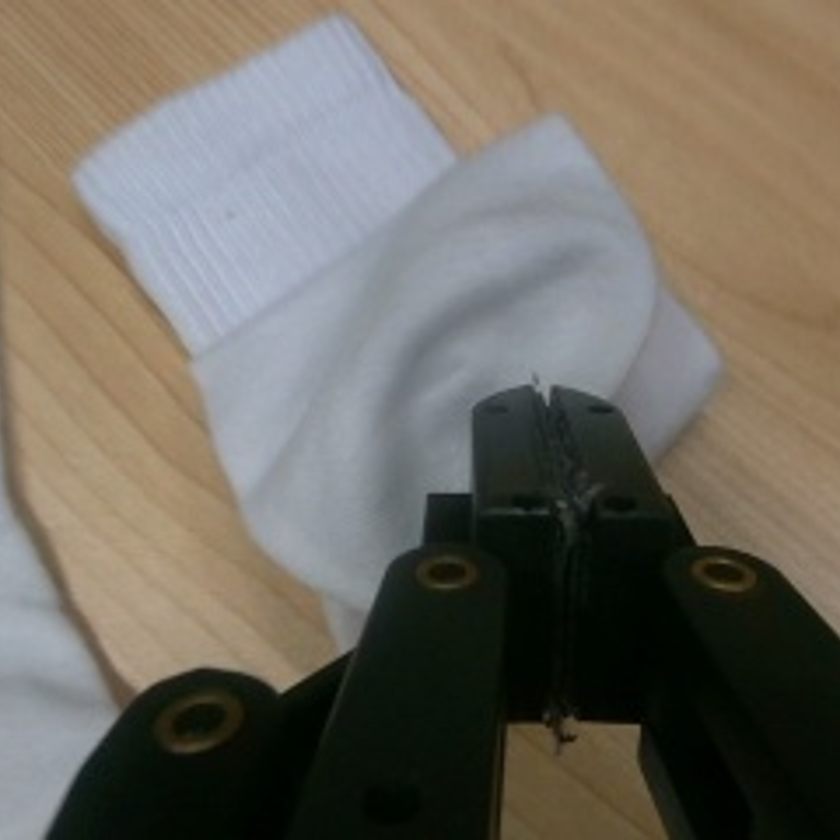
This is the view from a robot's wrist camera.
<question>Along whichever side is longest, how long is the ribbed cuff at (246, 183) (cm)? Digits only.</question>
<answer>6.6</answer>
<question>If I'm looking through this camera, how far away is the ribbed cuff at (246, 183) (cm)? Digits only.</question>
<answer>15.6</answer>
